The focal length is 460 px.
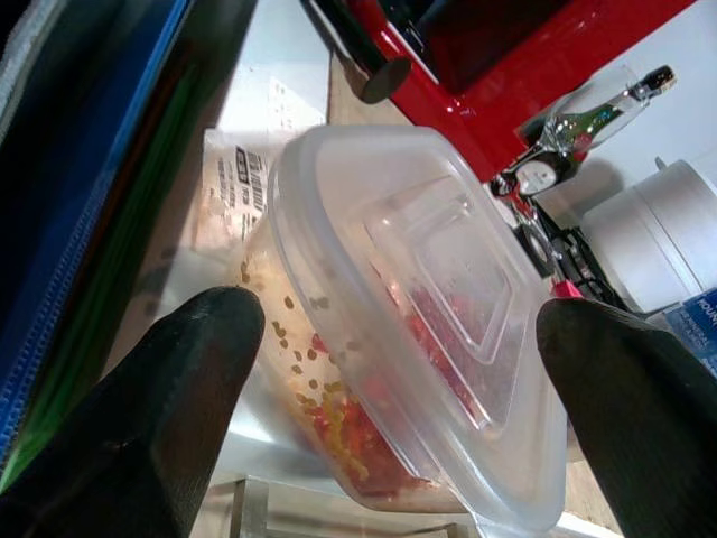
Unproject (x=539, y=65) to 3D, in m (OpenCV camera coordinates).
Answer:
(0.159, -0.186, 0.408)

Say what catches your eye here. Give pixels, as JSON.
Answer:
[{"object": "container", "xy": [415, 302]}]

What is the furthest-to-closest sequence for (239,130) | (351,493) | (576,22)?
1. (576,22)
2. (239,130)
3. (351,493)

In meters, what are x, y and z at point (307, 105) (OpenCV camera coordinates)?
(-0.036, -0.106, 0.292)

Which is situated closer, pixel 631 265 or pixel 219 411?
pixel 219 411

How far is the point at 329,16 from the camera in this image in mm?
359

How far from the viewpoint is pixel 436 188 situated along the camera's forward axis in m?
0.223

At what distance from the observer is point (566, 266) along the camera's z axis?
0.655m

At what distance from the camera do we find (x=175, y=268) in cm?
15.5

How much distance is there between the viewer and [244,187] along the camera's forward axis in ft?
0.635

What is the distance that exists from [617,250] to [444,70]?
381 mm

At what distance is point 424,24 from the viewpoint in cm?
49.9

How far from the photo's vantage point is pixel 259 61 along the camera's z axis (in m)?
0.271

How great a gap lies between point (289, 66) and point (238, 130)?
0.363ft

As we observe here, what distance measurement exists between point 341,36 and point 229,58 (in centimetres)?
11.9

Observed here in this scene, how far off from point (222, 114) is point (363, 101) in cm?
18.0

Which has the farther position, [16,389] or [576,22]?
[576,22]

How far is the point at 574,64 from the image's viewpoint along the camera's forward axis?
16.09 inches
